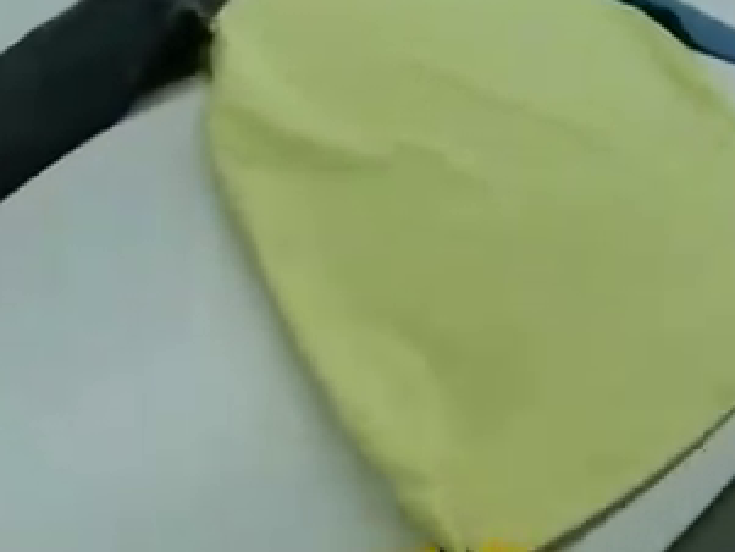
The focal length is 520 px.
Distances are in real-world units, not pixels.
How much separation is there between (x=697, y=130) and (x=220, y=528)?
1.050 ft

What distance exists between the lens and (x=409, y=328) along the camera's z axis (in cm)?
16.0

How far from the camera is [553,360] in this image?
0.160 m

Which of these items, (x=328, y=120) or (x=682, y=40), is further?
(x=682, y=40)

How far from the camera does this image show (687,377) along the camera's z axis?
163 mm

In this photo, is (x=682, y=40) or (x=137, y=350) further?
(x=682, y=40)

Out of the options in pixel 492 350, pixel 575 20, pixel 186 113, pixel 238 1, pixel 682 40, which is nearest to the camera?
pixel 492 350

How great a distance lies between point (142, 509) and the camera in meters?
0.121

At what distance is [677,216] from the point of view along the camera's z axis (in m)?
0.212

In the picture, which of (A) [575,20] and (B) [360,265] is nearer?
(B) [360,265]

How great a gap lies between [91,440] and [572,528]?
14.3 cm

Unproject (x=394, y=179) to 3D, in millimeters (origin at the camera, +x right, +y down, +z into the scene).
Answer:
(10, -37, 195)

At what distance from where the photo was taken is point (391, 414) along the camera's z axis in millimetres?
143

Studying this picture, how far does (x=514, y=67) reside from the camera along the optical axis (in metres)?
0.258

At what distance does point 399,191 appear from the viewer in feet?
0.628

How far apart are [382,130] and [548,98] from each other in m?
0.098

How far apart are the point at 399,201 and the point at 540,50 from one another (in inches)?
6.48

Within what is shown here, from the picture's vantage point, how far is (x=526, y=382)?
6.08 inches

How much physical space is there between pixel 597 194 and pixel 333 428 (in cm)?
15.2

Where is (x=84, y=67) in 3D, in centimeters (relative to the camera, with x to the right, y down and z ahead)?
(-14.5, -10.6, 21.6)

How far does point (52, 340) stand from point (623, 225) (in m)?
0.223

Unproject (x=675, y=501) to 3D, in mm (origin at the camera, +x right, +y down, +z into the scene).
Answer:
(100, 74, 137)

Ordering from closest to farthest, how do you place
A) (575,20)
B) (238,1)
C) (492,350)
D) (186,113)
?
(492,350)
(186,113)
(238,1)
(575,20)
